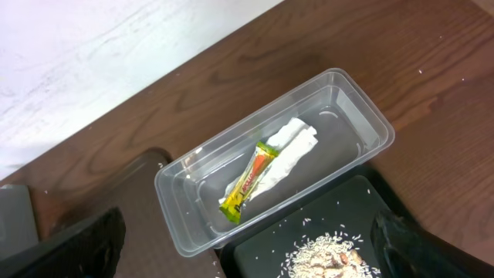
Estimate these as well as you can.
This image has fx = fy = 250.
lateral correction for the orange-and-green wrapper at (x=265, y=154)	Right.
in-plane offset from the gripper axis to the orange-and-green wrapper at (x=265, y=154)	Right by 3.2 cm, then down by 13.1 cm.
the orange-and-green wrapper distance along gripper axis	30.2 cm.
